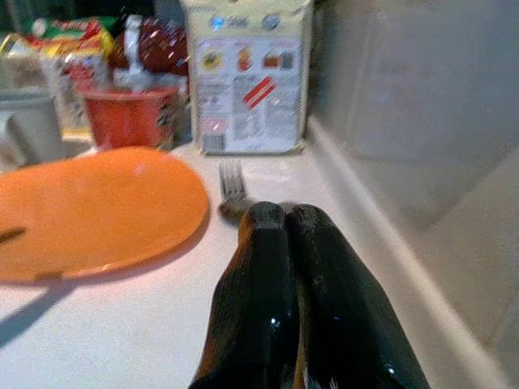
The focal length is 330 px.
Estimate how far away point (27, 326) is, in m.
0.188
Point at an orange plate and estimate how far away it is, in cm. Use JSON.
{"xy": [109, 231], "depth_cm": 27.6}
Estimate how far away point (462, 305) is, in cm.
16.3
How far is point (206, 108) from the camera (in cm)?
42.4
